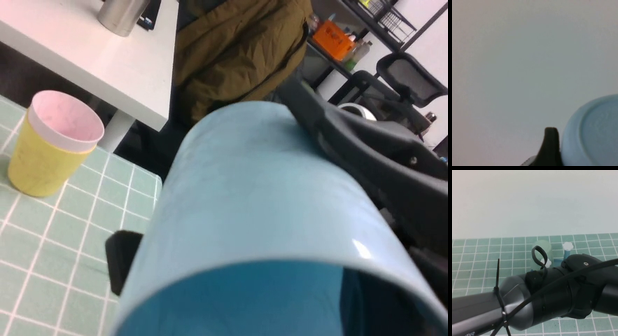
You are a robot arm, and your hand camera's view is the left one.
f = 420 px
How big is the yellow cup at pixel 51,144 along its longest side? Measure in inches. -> 4.6 inches
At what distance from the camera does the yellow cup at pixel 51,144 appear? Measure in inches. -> 16.5 inches
